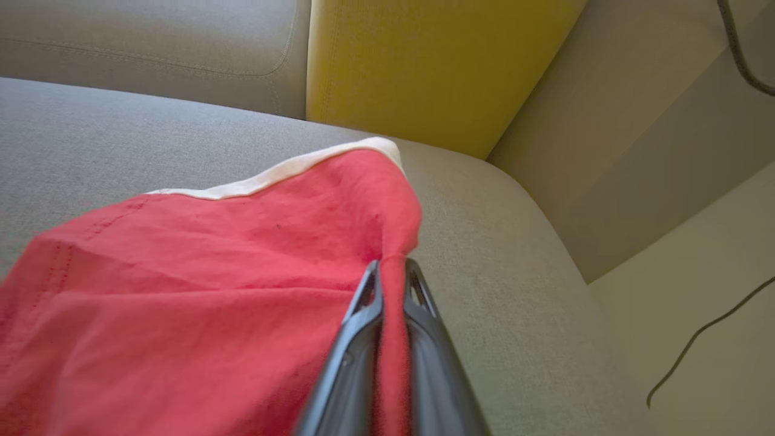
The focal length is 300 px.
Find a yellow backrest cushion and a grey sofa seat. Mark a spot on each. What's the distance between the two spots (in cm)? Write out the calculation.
Yellow backrest cushion: pixel (426, 67), depth ≈ 37.3 cm
Grey sofa seat: pixel (100, 146), depth ≈ 23.1 cm
Gap across the image ≈ 30.5 cm
Depth gap = 37.3 − 23.1 = 14.2 cm
Distance = √(gap across the image² + depth gap²) = √(30.5² + 14.2²) = 33.6 cm
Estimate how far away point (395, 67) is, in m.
0.376
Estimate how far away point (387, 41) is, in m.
0.355
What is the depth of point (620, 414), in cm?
22.2
